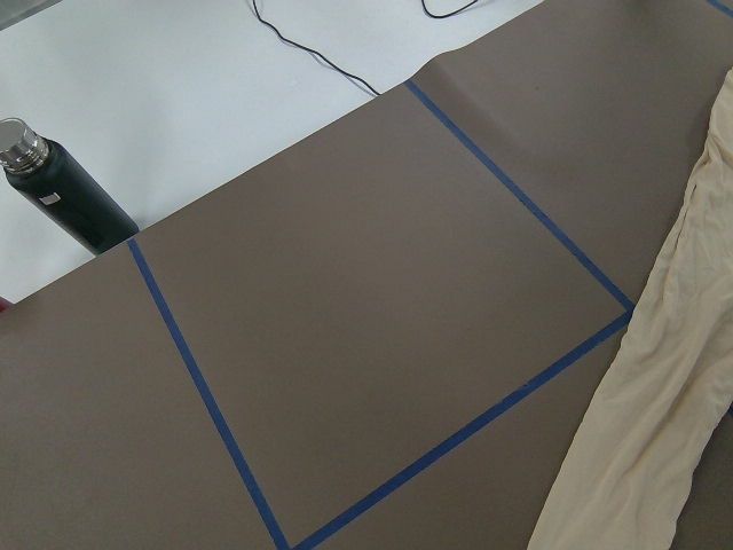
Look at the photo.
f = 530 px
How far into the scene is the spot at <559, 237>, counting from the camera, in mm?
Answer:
572 mm
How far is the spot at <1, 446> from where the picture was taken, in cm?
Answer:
53.9 cm
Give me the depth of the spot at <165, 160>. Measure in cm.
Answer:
81.8 cm
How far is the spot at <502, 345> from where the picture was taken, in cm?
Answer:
52.8 cm
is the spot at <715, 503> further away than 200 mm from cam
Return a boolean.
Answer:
true
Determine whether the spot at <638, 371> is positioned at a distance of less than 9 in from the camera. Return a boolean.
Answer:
false
